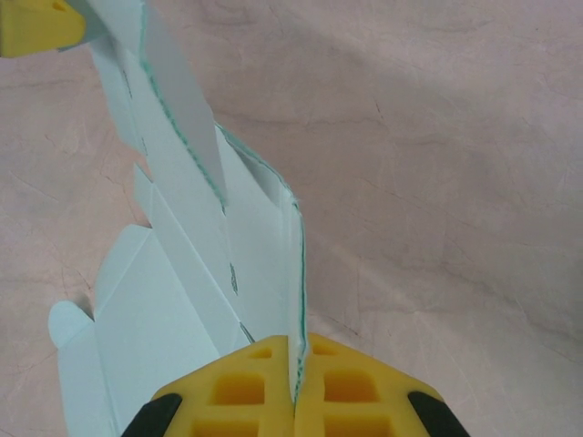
Input: Could you estimate how far the paper box at pixel (182, 273) is from the camera?
[A] 81.7 cm
[B] 38.7 cm
[C] 56.2 cm
[D] 26.7 cm
Output: D
Input: Depth of the point at (458, 124) from the viewer?
[A] 30.7 cm
[B] 15.2 cm
Output: A
Input: Looking at this photo, what's the depth of the point at (404, 295)?
[A] 17.7 cm
[B] 26.4 cm
Output: B
Input: Can you tell how far the point at (563, 19) is from the camera?
[A] 52.3 cm
[B] 32.5 cm
Output: B
Input: How much distance separates the camera from the point at (343, 252)?
[A] 28.6 cm
[B] 127.0 cm
[C] 60.2 cm
Output: A
Input: How far into the scene is the point at (415, 350), counting from the camera?
[A] 49.2 cm
[B] 12.6 cm
[C] 24.9 cm
[D] 97.3 cm
Output: C
